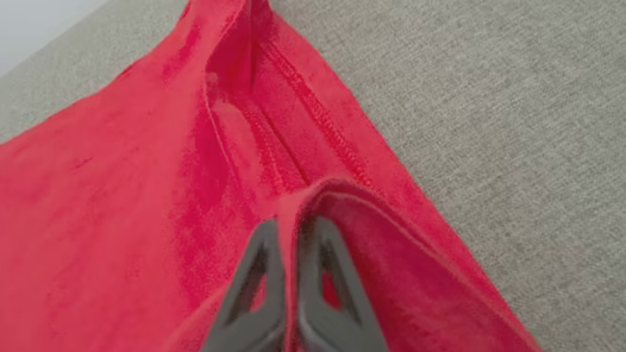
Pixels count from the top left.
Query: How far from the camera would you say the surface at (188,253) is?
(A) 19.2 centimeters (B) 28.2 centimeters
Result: A
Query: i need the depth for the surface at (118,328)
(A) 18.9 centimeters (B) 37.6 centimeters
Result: A
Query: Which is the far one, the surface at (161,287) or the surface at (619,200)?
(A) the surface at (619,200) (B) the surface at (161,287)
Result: B
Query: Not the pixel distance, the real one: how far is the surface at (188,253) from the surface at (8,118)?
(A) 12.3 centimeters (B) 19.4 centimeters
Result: B
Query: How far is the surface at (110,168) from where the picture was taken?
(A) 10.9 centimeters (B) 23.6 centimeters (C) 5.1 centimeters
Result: B
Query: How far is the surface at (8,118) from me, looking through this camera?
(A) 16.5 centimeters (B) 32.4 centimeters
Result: B
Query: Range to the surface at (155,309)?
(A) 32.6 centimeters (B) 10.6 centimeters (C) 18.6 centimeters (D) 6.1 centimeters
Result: C
